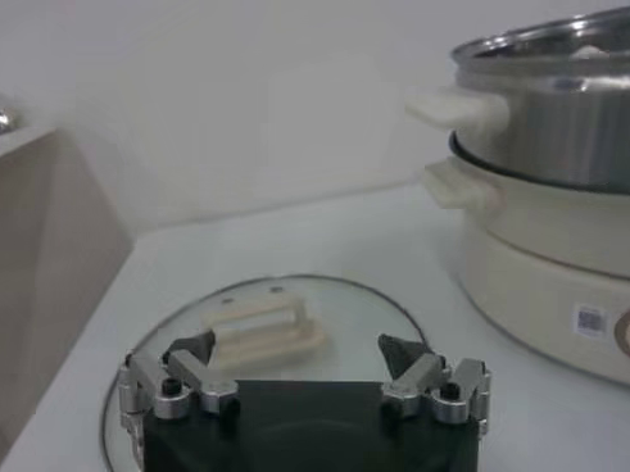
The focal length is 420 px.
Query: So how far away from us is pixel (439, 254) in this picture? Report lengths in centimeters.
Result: I'd estimate 49.6 centimeters.
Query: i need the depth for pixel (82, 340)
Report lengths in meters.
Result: About 0.455 meters.
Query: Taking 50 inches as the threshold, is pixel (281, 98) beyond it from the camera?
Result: No.
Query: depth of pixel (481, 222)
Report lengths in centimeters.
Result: Roughly 35.0 centimeters from the viewpoint.
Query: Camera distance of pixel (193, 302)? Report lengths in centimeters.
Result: Estimated at 48.3 centimeters.
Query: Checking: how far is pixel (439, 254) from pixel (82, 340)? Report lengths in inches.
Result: Looks like 16.4 inches.
